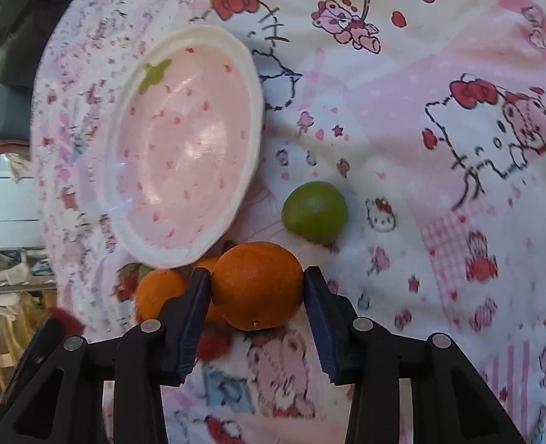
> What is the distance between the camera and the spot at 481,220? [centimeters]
roughly 8.7 centimeters
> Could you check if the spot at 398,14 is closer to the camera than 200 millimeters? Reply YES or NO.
YES
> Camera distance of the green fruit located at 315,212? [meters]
roughly 0.128 meters
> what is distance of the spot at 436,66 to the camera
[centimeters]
roughly 10.0 centimeters
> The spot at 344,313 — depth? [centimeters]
roughly 8.6 centimeters
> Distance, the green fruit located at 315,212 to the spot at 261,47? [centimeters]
roughly 11.9 centimeters
